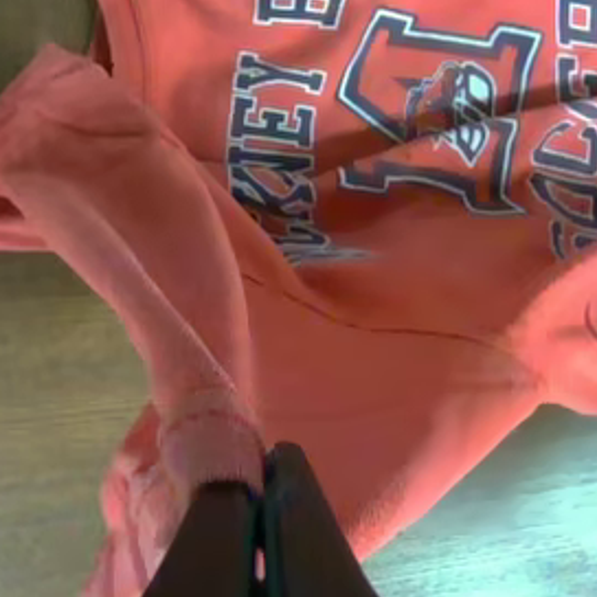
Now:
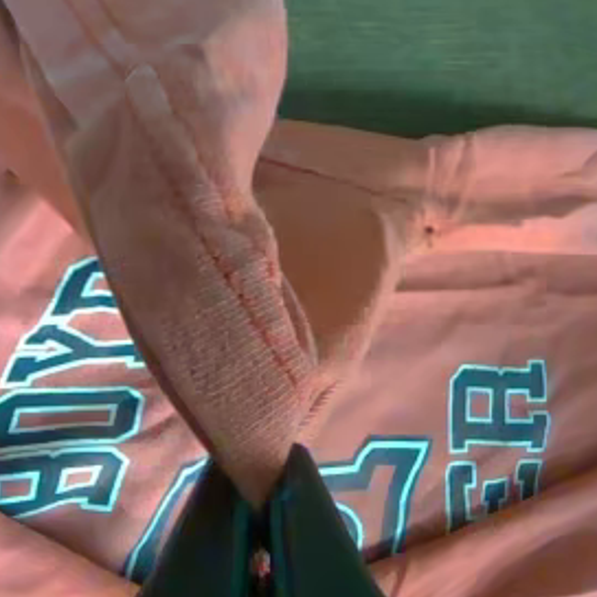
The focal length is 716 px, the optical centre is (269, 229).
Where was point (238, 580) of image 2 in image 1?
on the gripper
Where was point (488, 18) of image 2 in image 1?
out of view
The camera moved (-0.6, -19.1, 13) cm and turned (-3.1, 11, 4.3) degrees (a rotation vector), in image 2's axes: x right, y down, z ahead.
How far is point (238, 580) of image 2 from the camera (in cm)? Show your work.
In image 1: it moves with the camera, so can't triangulate
Depth by eye ~ 6.2 cm
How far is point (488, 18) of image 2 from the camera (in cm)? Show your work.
In image 1: out of view, so can't triangulate
Depth by eye ~ 28.9 cm
